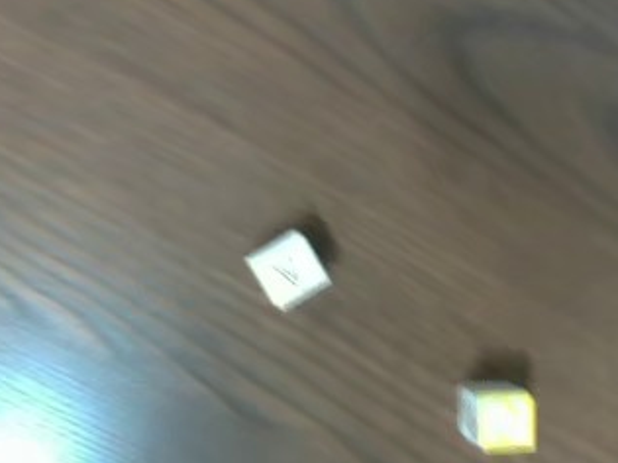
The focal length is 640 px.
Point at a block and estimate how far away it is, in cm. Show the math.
Location: (285, 263)
Endpoints: (272, 242), (306, 299)
Size in the image = √((306 − 272)² + (299 − 242)²) = 66 px
Actual size ≈ 3.5 cm
Depth = focal length × actual size / size in the image = 640 × 3.5 / 66 = 33.9 cm
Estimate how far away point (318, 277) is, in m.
0.33
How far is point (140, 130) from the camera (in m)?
0.35
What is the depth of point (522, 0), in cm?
36.3
